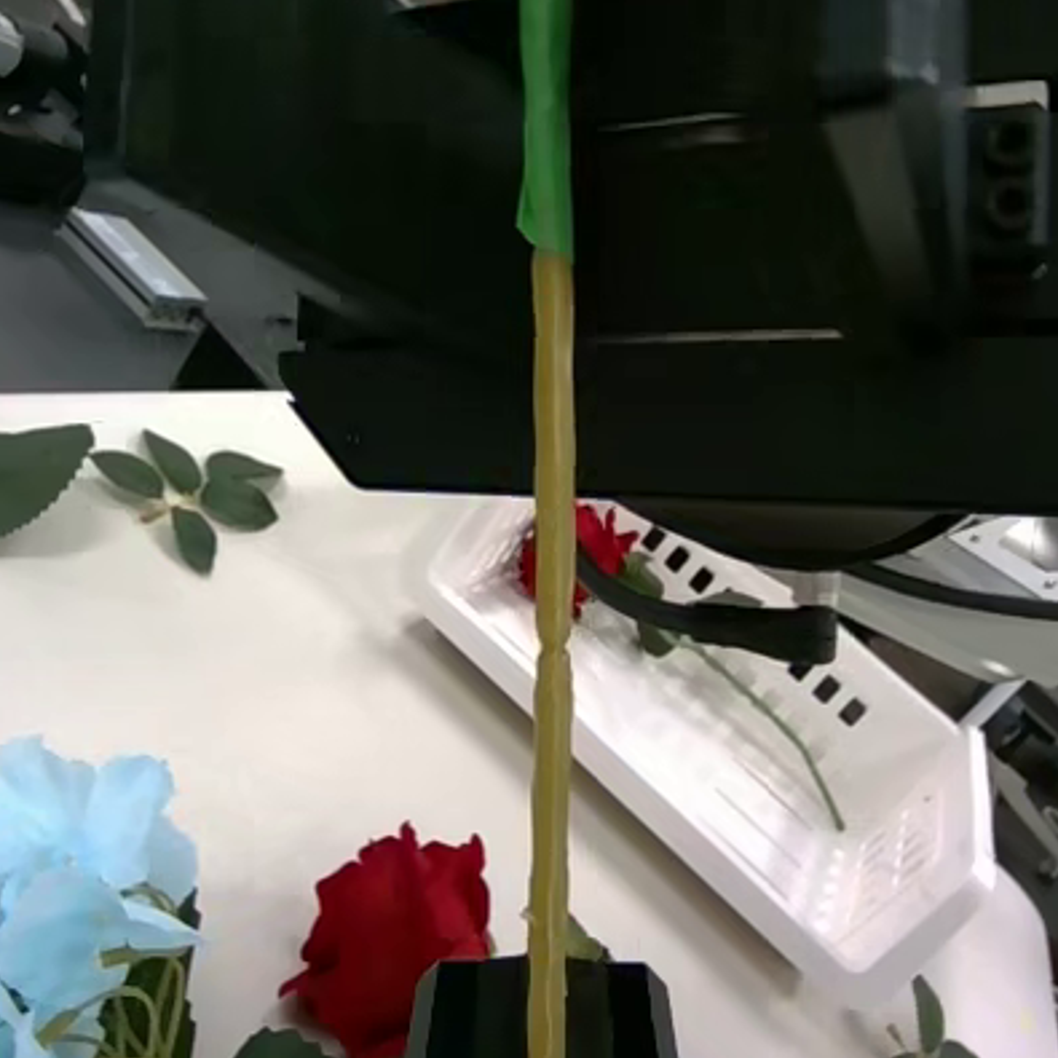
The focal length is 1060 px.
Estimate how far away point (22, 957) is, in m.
0.230
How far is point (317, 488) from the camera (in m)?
0.715
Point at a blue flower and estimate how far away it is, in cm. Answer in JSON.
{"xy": [30, 807], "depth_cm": 27.0}
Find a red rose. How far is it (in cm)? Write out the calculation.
Position in the image: (368, 944)
Opposite edges: (314, 1020), (476, 837)
Size in pixels = √((476 - 314)² + (1020 - 837)²) = 244 px
Physical size ≈ 8.5 cm
Depth = focal length × physical size / size in pixels = 1060 × 8.5 / 244 = 36.9 cm
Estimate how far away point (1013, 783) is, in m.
3.453
